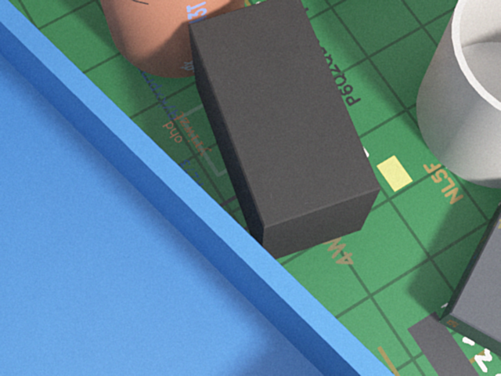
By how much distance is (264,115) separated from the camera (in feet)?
1.16

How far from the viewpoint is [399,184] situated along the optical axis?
16.24 inches

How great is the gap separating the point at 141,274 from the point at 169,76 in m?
0.10

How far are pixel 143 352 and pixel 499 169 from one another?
18.5 cm

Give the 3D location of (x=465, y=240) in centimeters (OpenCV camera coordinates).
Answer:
(10.4, 2.5, 40.3)

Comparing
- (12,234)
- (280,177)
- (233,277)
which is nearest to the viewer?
(280,177)

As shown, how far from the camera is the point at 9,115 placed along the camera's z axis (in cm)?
42.0

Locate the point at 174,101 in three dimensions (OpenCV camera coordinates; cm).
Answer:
(-3.9, -4.4, 42.6)

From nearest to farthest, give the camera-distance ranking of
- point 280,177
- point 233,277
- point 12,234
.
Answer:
1. point 280,177
2. point 233,277
3. point 12,234

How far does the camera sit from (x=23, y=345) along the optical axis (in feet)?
1.26

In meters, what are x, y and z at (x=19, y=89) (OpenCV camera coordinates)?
(-0.117, -0.050, 0.424)

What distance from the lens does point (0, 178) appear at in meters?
0.41

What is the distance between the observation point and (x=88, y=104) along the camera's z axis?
1.127 ft

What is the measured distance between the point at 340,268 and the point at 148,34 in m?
0.14

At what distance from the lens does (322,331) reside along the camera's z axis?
1.032ft

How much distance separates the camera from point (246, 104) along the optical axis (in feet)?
1.16

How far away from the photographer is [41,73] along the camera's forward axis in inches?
14.69

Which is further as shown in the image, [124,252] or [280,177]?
[124,252]

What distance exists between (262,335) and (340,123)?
0.11 m

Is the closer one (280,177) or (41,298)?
(280,177)

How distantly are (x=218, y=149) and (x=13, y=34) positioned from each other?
115 millimetres

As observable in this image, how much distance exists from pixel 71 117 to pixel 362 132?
0.472 ft
